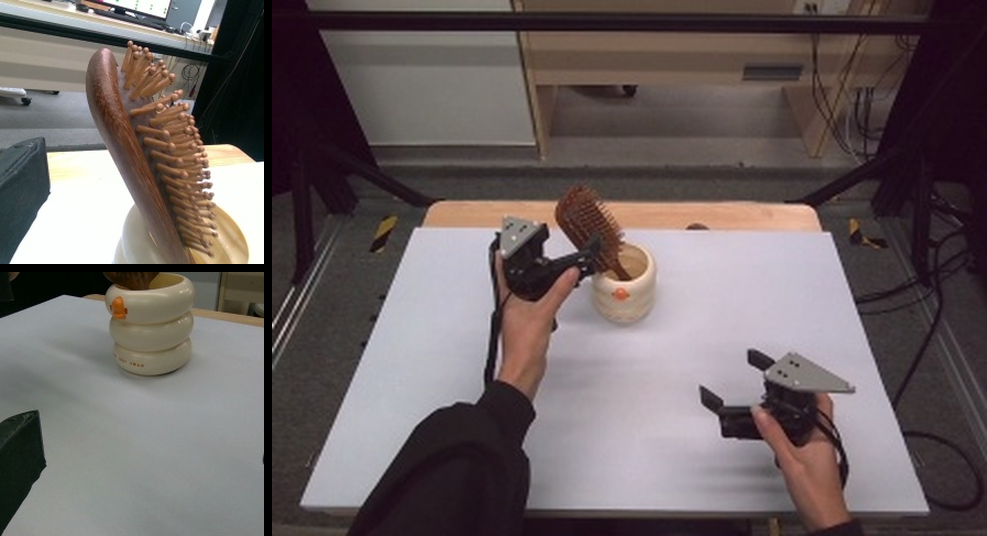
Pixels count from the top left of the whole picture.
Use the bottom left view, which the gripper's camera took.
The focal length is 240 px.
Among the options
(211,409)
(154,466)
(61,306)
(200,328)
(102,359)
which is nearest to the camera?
(154,466)

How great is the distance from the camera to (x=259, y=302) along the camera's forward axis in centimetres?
129.2

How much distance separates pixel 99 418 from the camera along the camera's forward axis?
0.25m

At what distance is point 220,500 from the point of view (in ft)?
0.55

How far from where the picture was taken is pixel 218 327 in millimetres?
395

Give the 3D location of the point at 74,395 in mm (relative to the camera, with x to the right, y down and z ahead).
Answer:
(-68, -10, 282)

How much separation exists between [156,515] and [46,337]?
0.37 metres

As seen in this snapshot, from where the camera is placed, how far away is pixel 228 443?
0.678ft

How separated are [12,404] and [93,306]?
350mm

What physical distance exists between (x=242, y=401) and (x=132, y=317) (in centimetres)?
14.3

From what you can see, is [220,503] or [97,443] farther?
[97,443]

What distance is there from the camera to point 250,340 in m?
0.35

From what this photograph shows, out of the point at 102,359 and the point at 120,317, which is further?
the point at 102,359

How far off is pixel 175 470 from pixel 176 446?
2.5 cm

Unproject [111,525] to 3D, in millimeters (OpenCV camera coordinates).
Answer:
(-14, 82, 161)

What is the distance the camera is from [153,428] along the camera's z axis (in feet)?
0.75

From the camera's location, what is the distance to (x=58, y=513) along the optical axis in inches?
6.75
